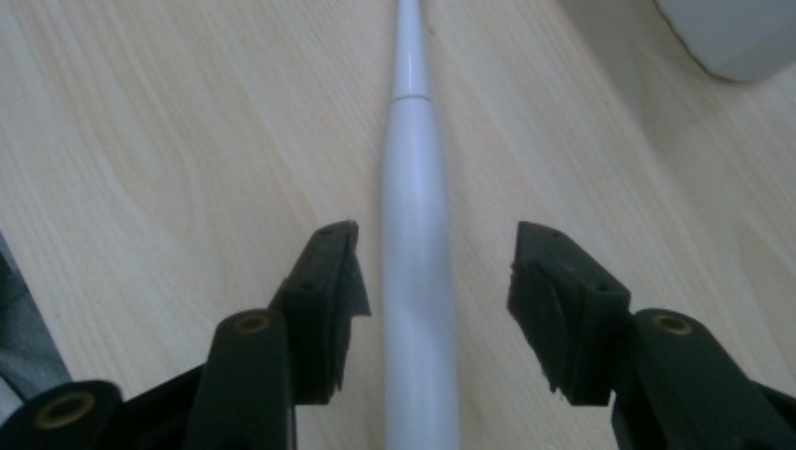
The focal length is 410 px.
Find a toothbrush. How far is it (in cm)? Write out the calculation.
Pixel: (413, 282)
Opposite edges: (383, 225), (447, 224)
Span in the image = √((447 - 383)² + (225 - 224)²) = 64 px
Real span ≈ 2.3 cm
Distance = focal length · real span / span in the image = 410 · 2.3 / 64 = 14.7 cm
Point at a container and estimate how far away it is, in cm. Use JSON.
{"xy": [740, 36], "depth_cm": 14.5}
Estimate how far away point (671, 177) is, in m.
0.16
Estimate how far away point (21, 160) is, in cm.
16.5
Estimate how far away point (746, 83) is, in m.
0.17
